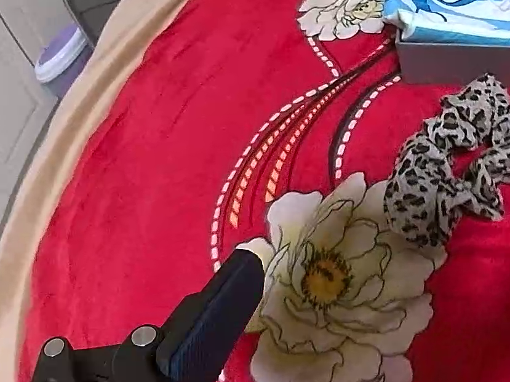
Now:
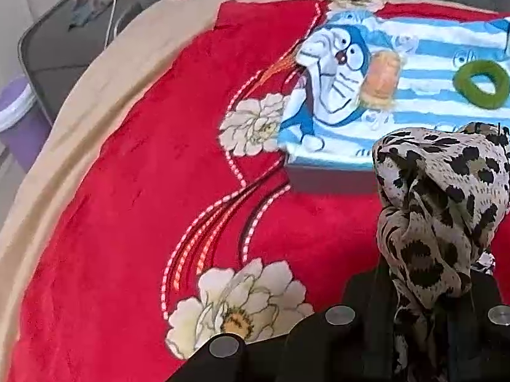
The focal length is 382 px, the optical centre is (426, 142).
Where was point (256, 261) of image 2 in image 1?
[356, 178]
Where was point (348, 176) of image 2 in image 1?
[490, 55]
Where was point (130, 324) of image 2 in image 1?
[166, 281]
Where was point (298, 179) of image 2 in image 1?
[413, 65]
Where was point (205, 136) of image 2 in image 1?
[279, 23]
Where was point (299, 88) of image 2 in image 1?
out of view
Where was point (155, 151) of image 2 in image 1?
[212, 47]
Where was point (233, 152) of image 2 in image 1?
[319, 37]
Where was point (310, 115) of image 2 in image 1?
out of view
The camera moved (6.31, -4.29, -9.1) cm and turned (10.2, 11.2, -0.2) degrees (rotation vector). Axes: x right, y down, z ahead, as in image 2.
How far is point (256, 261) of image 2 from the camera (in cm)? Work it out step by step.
Same point in image 1: (356, 178)
Lens distortion: too large to triangulate
Depth ≈ 29.2 cm
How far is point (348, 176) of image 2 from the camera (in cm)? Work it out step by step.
Same point in image 1: (490, 55)
Lens distortion: small
Without the rotation = (490, 55) rotated by (-10.2, -11.2, 0.2) degrees = (414, 125)
Parallax in x = 414 − 348 = 66 px
Pixels from centre = 414 − 426 = -12 px
Depth = (focal length × move right − pixels from centre × move ahead) ÷ parallax = (382 × 6.31 − (-12) × (-9.1)) ÷ 66 = (2410.42 − 109.2) ÷ 66 = 2301.22 ÷ 66 = 34.9 cm
